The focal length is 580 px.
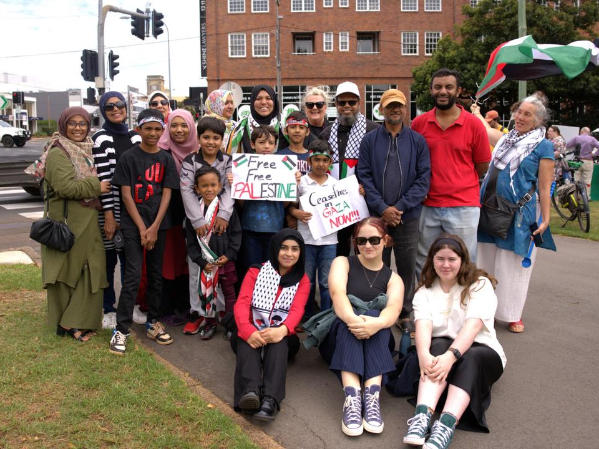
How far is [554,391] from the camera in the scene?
14.1ft

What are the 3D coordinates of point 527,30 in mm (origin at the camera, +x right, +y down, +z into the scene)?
(14654, -12491, 37252)

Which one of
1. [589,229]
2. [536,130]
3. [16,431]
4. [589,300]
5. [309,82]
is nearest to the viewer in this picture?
[16,431]

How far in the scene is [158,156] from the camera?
504cm

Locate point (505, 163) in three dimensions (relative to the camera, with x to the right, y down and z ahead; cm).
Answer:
(197, -59, 554)

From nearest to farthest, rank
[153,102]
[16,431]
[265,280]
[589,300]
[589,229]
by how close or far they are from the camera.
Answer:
[16,431] → [265,280] → [589,300] → [153,102] → [589,229]

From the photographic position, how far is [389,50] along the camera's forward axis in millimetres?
46235

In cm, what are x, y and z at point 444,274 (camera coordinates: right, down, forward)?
(105, 36, 421)

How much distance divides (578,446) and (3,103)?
2054 cm

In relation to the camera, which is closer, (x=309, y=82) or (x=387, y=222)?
(x=387, y=222)

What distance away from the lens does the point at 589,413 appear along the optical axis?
13.0 feet

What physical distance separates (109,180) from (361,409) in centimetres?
295

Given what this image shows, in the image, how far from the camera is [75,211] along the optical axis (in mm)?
5019

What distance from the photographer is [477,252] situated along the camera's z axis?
5.97 meters

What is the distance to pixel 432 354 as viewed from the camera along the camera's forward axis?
4.03 m

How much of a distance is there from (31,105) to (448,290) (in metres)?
84.8

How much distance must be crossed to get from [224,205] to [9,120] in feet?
202

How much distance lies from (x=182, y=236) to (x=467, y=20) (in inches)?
1493

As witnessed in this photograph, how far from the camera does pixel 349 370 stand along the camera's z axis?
3.93 m

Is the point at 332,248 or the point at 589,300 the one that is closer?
the point at 332,248

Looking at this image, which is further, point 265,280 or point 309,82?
point 309,82

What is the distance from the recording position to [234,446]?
134 inches

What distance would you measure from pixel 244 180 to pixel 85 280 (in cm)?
166
